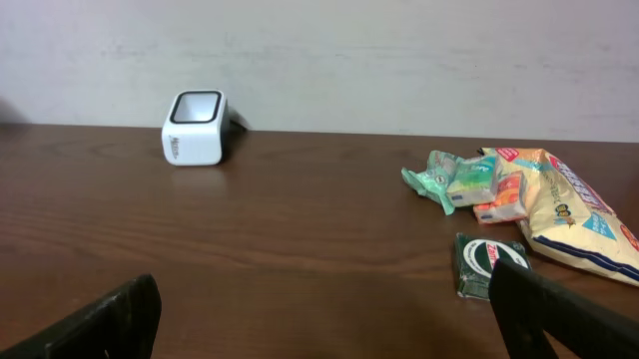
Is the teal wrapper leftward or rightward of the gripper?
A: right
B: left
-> A
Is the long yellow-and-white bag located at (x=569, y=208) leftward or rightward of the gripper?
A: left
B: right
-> B
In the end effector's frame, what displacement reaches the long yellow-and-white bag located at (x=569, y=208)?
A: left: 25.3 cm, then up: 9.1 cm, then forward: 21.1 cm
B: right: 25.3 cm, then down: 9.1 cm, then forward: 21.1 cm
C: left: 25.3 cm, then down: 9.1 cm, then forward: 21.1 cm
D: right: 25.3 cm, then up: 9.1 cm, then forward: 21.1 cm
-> B
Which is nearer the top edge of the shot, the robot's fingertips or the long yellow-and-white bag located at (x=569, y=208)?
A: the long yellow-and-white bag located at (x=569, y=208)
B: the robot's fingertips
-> A
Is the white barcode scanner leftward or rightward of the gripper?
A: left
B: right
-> A
